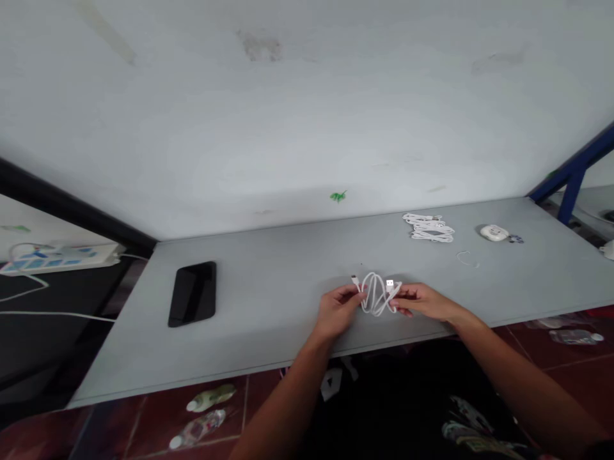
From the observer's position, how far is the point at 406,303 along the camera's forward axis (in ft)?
1.10

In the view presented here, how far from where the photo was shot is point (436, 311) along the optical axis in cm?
31.3

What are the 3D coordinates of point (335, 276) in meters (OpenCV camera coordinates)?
(0.067, 0.142, 0.467)

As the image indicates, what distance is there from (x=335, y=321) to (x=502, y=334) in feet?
3.75

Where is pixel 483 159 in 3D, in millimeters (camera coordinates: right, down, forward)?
(478, -255, 469)

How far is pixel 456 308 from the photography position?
1.011 feet

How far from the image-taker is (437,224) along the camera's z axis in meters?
0.49

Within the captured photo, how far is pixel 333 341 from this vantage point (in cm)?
34.1

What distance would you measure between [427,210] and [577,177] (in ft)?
1.29

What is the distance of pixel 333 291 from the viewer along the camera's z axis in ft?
1.24

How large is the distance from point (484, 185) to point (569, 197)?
227mm

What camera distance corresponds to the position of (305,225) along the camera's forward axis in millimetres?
574

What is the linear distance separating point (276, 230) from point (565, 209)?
0.82 m

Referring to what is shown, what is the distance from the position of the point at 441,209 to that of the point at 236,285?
59.6 centimetres

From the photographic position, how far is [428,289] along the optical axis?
338 mm

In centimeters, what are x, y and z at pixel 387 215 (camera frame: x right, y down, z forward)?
(22.9, -5.5, 54.7)

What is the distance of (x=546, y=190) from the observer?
1.552 ft
